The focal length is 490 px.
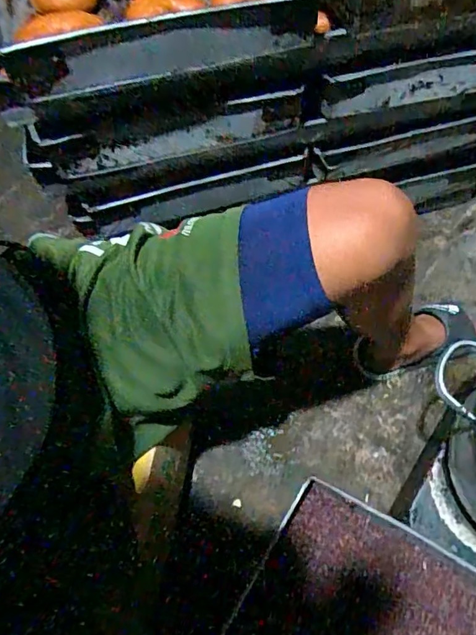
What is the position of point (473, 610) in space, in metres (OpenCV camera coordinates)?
(0.278, 0.343, 0.538)

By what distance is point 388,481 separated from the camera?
0.788 meters

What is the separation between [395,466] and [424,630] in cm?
28.9

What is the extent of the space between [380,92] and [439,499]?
1.952 ft

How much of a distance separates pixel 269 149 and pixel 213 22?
0.219 m

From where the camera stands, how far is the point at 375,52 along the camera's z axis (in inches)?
25.53

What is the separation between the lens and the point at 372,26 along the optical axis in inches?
24.31

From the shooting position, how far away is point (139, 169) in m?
0.727

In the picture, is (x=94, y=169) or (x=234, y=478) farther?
(x=234, y=478)

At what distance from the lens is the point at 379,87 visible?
0.695 m

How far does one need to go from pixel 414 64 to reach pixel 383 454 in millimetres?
606

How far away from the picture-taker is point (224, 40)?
0.571 m

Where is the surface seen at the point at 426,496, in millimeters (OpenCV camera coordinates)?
(276, 260, 677)

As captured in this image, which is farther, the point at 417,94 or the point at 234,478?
the point at 234,478

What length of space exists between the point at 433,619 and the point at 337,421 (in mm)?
348

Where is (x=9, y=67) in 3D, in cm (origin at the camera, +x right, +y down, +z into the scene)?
(-23.7, -26.6, 57.1)

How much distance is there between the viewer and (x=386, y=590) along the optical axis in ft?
1.837

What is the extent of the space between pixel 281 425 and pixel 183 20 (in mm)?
603

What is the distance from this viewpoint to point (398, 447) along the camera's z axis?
815mm

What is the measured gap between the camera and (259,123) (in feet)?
2.261
